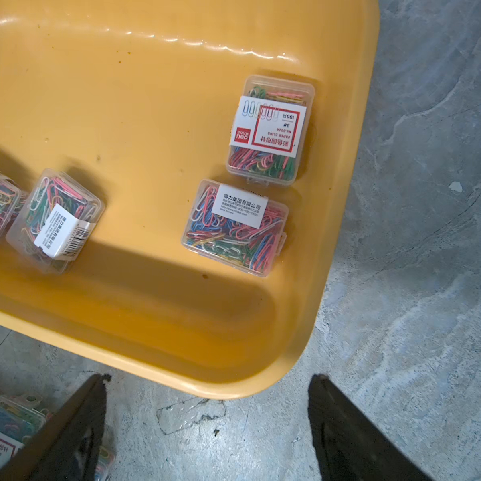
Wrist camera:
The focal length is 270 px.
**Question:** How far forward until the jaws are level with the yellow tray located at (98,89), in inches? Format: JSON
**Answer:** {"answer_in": 8.4}

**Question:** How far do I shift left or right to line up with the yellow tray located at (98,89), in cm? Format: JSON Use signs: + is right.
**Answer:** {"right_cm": -9.7}

